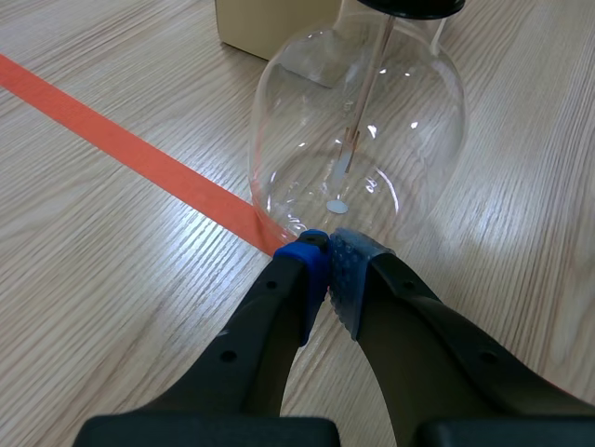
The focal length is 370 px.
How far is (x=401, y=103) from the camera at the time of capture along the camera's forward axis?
0.258 metres

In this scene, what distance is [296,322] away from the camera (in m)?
0.098

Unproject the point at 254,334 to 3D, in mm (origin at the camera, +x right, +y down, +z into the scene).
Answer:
(-9, 21, 73)

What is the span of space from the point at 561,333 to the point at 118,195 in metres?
0.239

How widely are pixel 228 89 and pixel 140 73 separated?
62 millimetres

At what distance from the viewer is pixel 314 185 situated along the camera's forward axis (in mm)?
211

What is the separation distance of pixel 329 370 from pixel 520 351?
9.2 centimetres

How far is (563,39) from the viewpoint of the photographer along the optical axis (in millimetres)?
326

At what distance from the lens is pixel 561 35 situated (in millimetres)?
329

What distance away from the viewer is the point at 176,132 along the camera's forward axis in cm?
22.6

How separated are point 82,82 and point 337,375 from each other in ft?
0.799

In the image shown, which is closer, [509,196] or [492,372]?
[492,372]

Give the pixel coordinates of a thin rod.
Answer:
[367,84]

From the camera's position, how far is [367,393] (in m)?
0.157

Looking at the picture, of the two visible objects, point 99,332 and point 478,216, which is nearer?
point 99,332

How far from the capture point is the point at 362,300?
4.09 inches

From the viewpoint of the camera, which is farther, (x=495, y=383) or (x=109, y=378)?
(x=109, y=378)

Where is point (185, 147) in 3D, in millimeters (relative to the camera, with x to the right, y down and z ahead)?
(-69, -50, 220)
